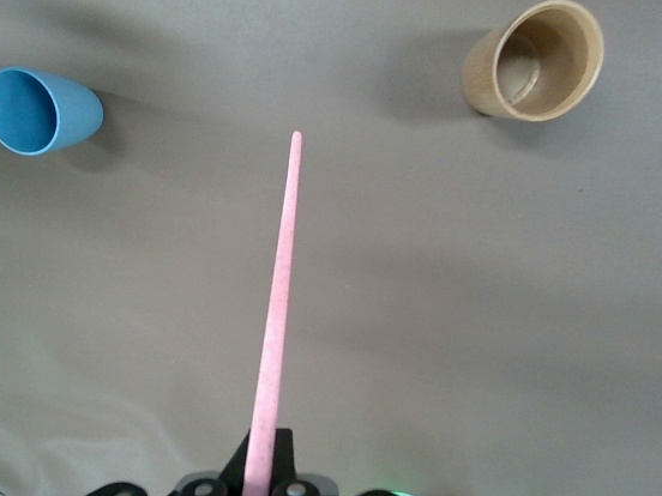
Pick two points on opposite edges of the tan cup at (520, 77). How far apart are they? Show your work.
Real size ≈ 13.0 cm
Opposite edges: (472, 107), (600, 28)
Apparent size = sqrt((600 - 472)^2 + (107 - 28)^2) = 150 px
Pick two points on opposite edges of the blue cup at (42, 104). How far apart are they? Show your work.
Real size ≈ 8.2 cm
Opposite edges: (31, 155), (49, 73)
Apparent size = sqrt((49 - 31)^2 + (155 - 73)^2) = 84 px
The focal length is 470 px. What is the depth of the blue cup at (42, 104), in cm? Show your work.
Depth = focal length * real size / apparent size = 470 * 8.2 / 84 = 45.9 cm
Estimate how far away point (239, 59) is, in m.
0.494
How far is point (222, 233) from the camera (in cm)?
56.7
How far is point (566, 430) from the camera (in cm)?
60.8
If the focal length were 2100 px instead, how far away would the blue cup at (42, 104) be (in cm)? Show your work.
Depth = focal length * real size / apparent size = 2100 * 8.2 / 84 = 205.0 cm
